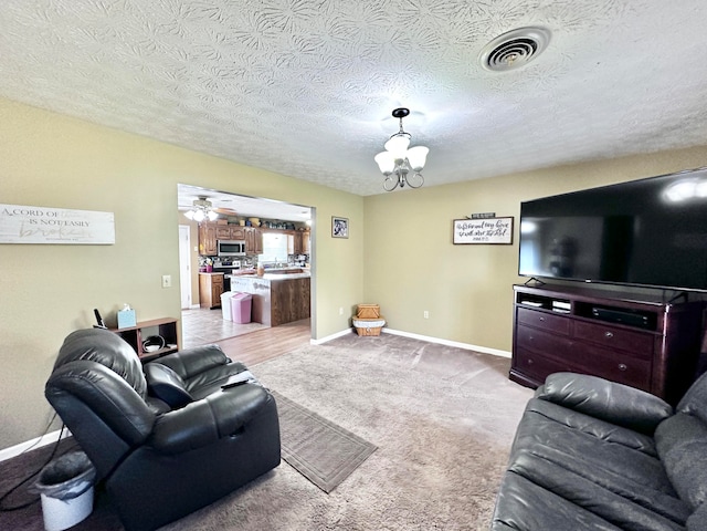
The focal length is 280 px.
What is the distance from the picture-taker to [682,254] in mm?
2115

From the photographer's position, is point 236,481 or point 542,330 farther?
point 542,330

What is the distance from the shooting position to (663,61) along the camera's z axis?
1427 mm

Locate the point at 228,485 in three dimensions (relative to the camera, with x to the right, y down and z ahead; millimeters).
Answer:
(-709, 1239, 1560)

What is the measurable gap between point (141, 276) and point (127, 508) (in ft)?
6.01

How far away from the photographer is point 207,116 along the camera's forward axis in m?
2.06

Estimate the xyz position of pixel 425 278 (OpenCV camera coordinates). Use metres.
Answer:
(1.16, 0.20, 4.41)

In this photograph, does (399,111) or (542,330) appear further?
(542,330)

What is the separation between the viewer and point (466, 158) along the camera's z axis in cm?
295

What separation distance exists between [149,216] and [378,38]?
2.45 metres

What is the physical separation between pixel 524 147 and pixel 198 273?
7.37 meters

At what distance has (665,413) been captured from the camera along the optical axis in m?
1.44

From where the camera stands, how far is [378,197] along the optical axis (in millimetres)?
4910

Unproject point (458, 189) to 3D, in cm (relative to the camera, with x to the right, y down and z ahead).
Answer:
(154, -110, 402)

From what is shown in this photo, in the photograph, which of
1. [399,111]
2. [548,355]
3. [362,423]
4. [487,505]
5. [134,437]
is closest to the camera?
[134,437]

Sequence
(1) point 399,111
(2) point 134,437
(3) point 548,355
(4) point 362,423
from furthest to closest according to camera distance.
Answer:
(3) point 548,355
(4) point 362,423
(1) point 399,111
(2) point 134,437

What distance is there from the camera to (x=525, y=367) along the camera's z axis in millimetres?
2961

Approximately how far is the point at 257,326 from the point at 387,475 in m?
4.10

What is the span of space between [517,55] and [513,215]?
100 inches

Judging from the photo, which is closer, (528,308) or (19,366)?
(19,366)

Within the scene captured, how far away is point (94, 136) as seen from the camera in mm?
2223

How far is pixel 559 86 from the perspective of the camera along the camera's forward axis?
65.5 inches

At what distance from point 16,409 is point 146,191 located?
73.1 inches
